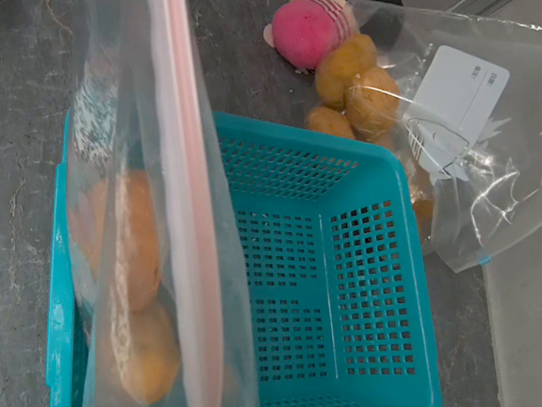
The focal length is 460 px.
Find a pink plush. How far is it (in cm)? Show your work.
Pixel: (312, 25)
Endpoints: (288, 2), (331, 50)
Size in the image = √((331 - 288)² + (50 - 2)²) = 64 px
True size ≈ 7.7 cm
Depth = focal length · true size / size in the image = 460 · 7.7 / 64 = 55.3 cm
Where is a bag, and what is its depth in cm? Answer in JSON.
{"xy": [504, 116], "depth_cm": 46.4}
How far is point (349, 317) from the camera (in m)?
0.50
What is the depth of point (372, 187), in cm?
49.7
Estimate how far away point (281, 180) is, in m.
0.49
